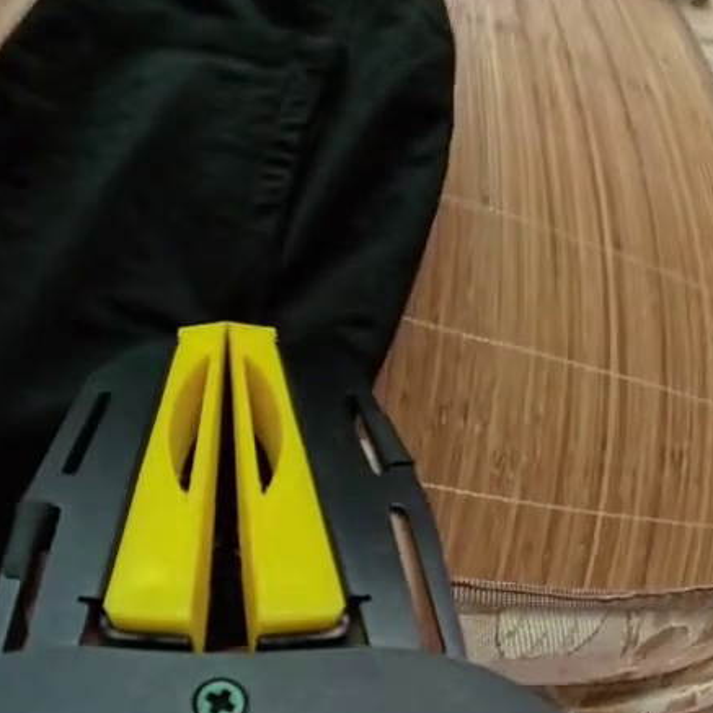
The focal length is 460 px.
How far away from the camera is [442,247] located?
0.30m

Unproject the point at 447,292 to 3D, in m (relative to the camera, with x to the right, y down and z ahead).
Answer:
(0.060, -0.040, 0.297)

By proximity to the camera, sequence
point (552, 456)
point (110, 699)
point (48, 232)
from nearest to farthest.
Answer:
point (110, 699) → point (48, 232) → point (552, 456)

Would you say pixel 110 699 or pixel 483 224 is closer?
pixel 110 699

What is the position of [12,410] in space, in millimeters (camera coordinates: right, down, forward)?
(-183, 30, 196)

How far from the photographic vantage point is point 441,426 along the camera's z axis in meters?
0.28

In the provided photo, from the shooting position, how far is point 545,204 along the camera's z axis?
33.4cm

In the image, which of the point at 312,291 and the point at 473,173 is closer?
the point at 312,291

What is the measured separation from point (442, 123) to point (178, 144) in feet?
0.58

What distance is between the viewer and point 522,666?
26.9cm

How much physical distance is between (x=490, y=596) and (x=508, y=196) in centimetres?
26.8

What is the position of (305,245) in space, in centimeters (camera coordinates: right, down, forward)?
(-2.7, -6.4, 25.9)

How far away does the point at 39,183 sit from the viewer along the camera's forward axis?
22.8cm

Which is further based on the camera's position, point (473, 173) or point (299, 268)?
point (473, 173)

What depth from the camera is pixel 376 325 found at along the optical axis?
262mm

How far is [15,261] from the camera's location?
21.9cm

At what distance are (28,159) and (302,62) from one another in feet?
0.64

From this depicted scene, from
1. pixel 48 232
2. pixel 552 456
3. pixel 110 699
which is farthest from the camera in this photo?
pixel 552 456

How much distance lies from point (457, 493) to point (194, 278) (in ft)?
0.65

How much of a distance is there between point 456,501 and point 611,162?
1.043 feet

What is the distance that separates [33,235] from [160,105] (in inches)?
4.72

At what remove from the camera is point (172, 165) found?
0.25 meters

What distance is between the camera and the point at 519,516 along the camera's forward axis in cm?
27.5
